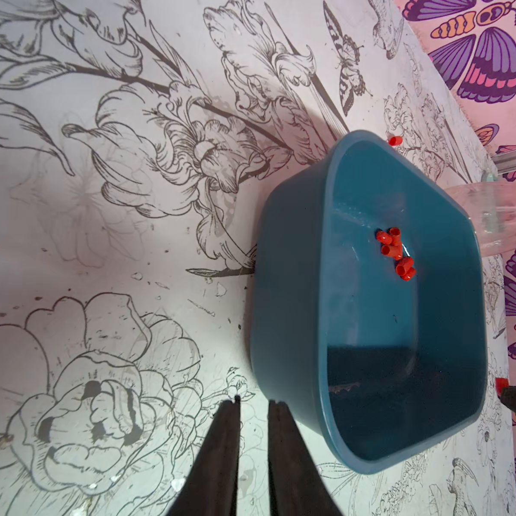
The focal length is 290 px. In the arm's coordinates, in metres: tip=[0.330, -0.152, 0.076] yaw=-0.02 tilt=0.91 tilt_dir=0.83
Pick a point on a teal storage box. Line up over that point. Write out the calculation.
Teal storage box: pixel (286, 276)
Where the gripper would land: (169, 378)
Offset right in the picture ≈ 0.041 m
Offset up in the picture ≈ 0.048 m
Picture right, in the arm's axes = (cos(yaw), sin(yaw)) = (cos(-0.02), sin(-0.02)) = (1.000, -0.020)
Picture up, in the arm's axes = (-sin(yaw), cos(yaw)) = (0.020, 1.000)
Move = offset right × picture right + offset up × picture up = 0.041 × (1.000, -0.020) + 0.048 × (0.020, 1.000) = (0.042, 0.047) m
New position = tip + move = (0.330, -0.152) + (0.042, 0.047) = (0.372, -0.105) m
Length of the move = √(0.042² + 0.047²) = 0.063 m
Lined up to begin with (within 0.02 m)? 0.063 ≥ 0.02, so no
